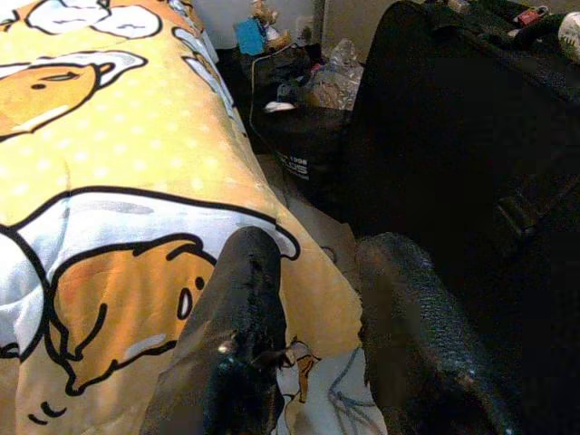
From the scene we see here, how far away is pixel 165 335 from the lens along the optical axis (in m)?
0.319

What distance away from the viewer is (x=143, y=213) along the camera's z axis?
0.285 meters

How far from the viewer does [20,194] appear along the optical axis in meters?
0.273

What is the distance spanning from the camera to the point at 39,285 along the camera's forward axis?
0.869 feet

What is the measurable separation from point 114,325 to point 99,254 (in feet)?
0.207

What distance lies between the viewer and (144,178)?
294 millimetres

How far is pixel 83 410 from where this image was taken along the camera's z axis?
1.048 feet

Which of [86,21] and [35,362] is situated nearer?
[35,362]

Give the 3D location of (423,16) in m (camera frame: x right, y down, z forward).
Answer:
(0.211, -0.313, 0.582)

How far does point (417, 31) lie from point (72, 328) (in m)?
0.620

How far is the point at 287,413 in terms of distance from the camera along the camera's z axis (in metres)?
0.531

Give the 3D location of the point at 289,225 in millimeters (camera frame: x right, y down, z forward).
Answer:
(-1, 11, 358)

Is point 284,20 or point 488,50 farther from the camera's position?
point 284,20

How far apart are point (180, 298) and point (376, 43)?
0.633 m

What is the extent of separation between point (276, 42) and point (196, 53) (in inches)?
32.01

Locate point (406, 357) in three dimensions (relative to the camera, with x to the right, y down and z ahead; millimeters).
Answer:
(20, 25, 64)

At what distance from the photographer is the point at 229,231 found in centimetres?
31.2

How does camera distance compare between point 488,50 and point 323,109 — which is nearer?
point 488,50

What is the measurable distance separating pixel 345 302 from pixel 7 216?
338mm

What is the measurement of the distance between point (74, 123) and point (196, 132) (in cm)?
10.5

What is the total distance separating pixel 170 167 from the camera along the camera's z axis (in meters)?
0.304

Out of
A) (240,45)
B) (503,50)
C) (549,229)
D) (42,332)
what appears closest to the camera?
(42,332)

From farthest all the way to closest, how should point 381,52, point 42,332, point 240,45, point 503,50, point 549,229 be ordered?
point 240,45 > point 381,52 > point 503,50 > point 549,229 > point 42,332
